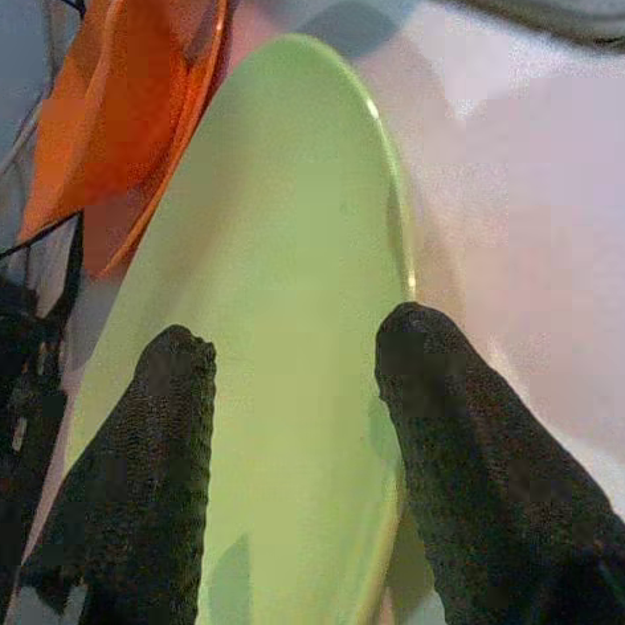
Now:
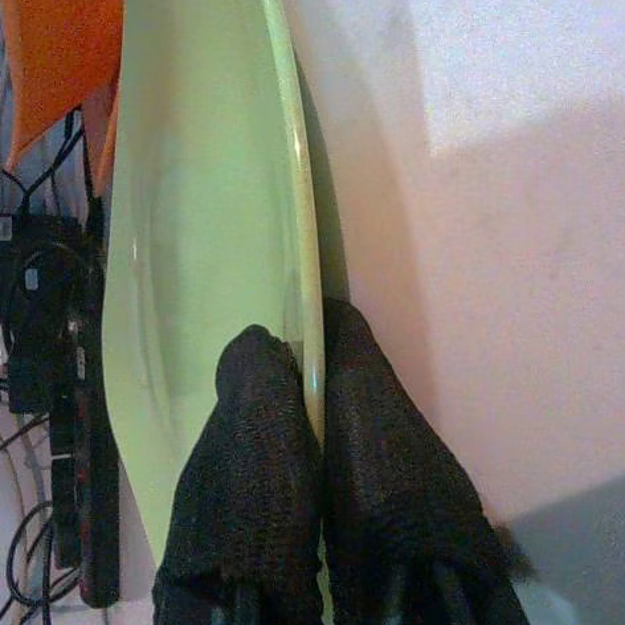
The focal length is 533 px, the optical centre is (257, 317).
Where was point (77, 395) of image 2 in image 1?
[4, 465]
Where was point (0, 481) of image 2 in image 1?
out of view
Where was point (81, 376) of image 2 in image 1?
[16, 448]
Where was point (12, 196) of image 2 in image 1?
out of view
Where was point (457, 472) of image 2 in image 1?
on the gripper
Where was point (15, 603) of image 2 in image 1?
out of view
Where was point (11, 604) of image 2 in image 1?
out of view
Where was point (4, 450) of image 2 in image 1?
out of view
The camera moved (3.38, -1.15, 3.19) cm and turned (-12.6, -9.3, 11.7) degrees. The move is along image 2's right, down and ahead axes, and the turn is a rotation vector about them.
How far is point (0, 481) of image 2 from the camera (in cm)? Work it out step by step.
Match in image 1: out of view, so can't triangulate
Depth by eye ≈ 62.0 cm
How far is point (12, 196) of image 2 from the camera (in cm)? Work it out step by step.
Match in image 1: out of view, so can't triangulate
Depth by eye ≈ 58.1 cm
